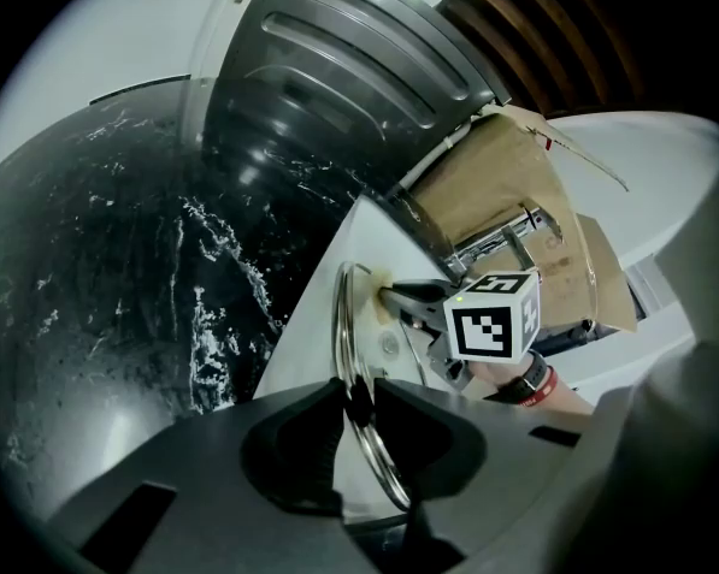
The chrome tap located at (x=498, y=236): more than 10 centimeters from the lens or not? Return JSON.
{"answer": true}
Which is nearer to us in this shot, the spot at pixel (x=402, y=230) or the spot at pixel (x=276, y=222)? Return JSON.
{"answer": "spot at pixel (x=276, y=222)"}
How far is the spot at pixel (x=448, y=140) from me, looking through this camera? Answer in cm. Return JSON.
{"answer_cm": 33.8}
I need to know if the spot at pixel (x=424, y=232) is closer than 10 centimeters to the camera. Return JSON.
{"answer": false}
Distance of the spot at pixel (x=286, y=226) from the lens? Answer in cm. Return JSON.
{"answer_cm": 10.5}
